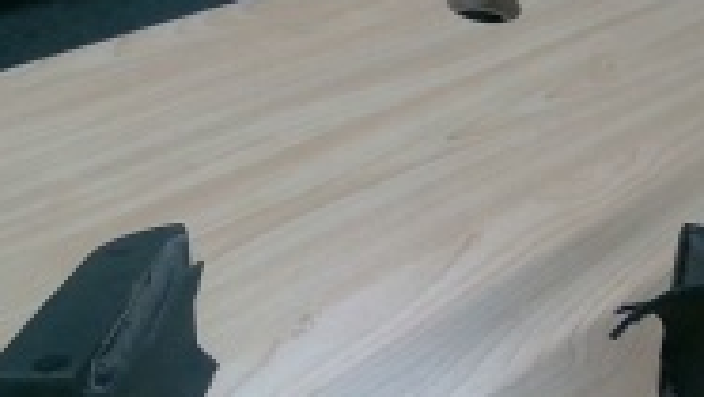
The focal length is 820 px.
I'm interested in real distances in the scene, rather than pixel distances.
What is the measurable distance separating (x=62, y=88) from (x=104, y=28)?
135.2cm

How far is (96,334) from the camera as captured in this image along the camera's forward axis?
0.079 meters

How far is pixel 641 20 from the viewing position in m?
0.557

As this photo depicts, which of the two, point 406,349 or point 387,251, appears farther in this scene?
point 387,251

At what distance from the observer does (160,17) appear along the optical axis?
177.6 cm

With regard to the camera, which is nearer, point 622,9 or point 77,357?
point 77,357

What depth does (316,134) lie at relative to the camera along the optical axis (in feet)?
1.435

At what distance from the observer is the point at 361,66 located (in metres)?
0.489

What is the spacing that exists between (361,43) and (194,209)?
17.6 cm

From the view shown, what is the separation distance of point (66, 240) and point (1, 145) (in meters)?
0.079

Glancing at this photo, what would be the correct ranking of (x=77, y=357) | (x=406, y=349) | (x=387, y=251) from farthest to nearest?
(x=387, y=251) > (x=406, y=349) > (x=77, y=357)

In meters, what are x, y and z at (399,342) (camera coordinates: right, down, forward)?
(0.020, 0.059, 0.333)

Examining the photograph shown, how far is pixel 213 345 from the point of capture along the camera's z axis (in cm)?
32.5

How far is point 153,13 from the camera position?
178.2cm

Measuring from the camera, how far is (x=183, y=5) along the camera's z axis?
1.817 meters

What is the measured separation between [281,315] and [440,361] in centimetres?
6.8

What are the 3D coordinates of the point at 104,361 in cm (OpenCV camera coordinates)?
(-2.3, 1.5, 7.6)

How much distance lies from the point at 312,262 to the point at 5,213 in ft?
0.462

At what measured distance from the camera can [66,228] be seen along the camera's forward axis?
1.213 ft

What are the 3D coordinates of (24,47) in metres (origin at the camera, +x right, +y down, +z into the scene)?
(-0.638, -0.291, 1.656)

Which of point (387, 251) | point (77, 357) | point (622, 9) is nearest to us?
point (77, 357)

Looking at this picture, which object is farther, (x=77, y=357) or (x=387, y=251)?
(x=387, y=251)

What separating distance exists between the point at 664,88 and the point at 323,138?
214 millimetres
